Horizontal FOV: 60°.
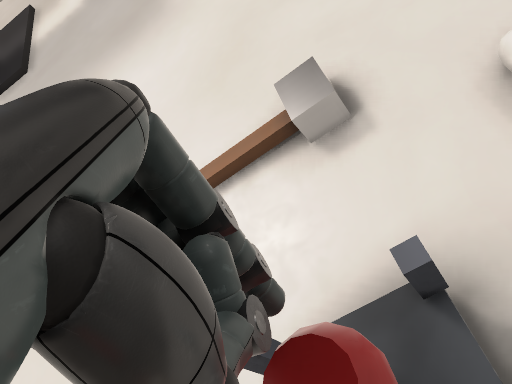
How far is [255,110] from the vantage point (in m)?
0.488

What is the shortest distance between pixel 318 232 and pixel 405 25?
224 millimetres

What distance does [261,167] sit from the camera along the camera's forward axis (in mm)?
443

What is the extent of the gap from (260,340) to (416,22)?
0.381 m

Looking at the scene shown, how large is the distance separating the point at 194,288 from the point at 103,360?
23 millimetres

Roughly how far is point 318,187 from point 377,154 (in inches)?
2.27

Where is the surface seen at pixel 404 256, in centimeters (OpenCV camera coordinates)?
(7.7, 3.4, 23.3)

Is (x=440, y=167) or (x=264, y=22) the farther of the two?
(x=264, y=22)

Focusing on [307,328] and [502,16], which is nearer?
[307,328]

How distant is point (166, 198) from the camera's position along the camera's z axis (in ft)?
0.509

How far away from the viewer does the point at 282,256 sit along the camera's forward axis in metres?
0.381

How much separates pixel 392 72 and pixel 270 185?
15.4 cm

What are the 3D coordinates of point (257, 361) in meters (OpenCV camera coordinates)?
(0.001, 0.100, 0.264)

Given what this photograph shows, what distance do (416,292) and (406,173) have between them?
0.121 metres

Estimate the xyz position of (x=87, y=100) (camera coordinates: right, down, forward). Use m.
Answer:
(-0.042, -0.023, 0.112)

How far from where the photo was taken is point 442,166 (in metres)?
0.344

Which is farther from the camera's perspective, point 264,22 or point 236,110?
point 264,22

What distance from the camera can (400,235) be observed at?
1.100ft

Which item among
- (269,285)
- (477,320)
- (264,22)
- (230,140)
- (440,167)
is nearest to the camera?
(269,285)

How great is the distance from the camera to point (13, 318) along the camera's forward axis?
2.68 inches

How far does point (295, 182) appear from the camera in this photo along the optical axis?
412 mm

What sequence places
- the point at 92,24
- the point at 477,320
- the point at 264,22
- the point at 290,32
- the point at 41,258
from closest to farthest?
the point at 41,258 < the point at 477,320 < the point at 290,32 < the point at 264,22 < the point at 92,24

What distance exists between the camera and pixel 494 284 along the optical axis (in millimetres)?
287
